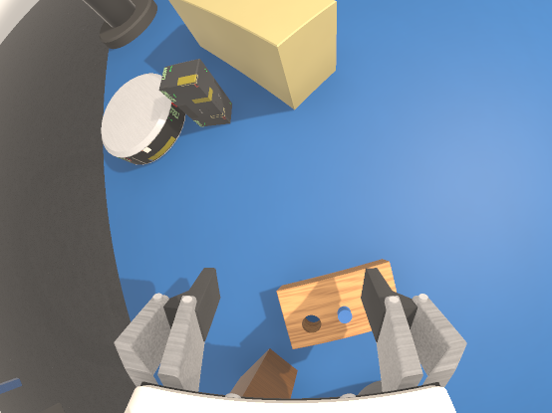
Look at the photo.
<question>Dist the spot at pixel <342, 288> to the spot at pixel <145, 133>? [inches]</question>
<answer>about 8 inches</answer>
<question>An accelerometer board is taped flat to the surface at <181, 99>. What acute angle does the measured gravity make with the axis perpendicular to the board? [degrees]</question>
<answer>about 90 degrees</answer>
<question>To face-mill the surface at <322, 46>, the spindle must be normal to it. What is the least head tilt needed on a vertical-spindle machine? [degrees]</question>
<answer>about 90 degrees</answer>
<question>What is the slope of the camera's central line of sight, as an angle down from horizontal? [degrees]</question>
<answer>about 77 degrees</answer>
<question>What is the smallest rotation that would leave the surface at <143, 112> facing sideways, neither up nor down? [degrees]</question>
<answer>about 90 degrees</answer>
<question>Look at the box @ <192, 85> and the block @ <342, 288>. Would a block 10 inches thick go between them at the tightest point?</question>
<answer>no</answer>
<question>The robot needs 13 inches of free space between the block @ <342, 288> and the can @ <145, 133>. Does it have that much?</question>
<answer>no</answer>
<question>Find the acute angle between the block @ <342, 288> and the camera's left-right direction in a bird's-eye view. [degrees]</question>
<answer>about 14 degrees</answer>
